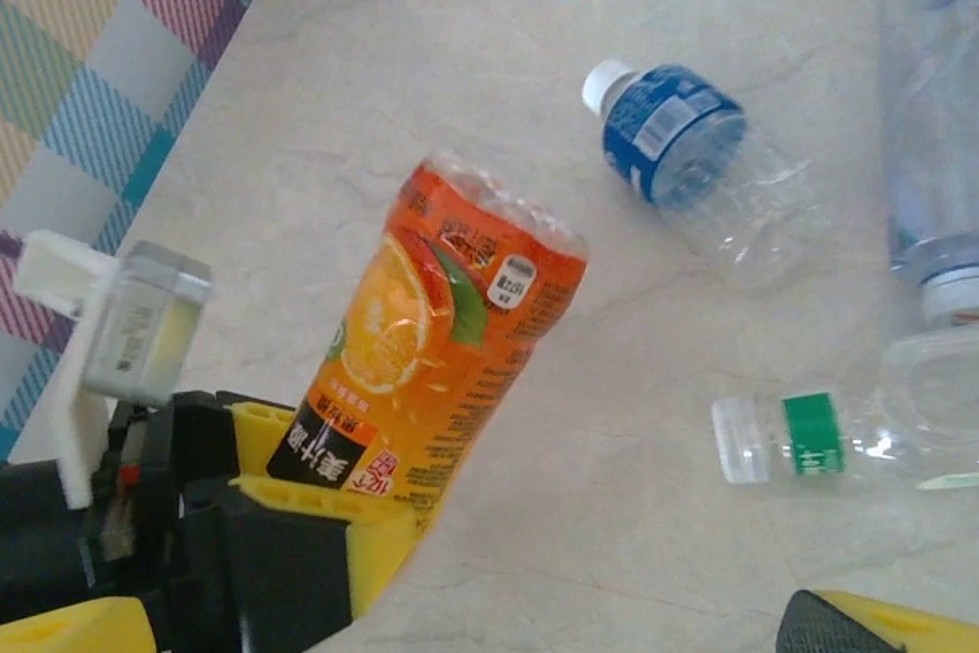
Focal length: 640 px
Are the fingertips left or right of the blue-labelled bottle at pixel (692, 144) from this viewpoint?
A. left B. right
=> A
As the frame is displayed, does the orange bottle at pixel (449, 360) sit down or up from the blue-labelled bottle at pixel (692, 144)?
A. up B. down
=> B
i need to know: does the orange bottle at pixel (449, 360) go farther from the camera or closer to the camera when it's moved to the blue-labelled bottle at pixel (692, 144)?
A. closer B. farther
=> B
If the orange bottle at pixel (449, 360) were picked up and set down at the blue-labelled bottle at pixel (692, 144), which way would it have moved across the image: left or right?
A. left B. right
=> B
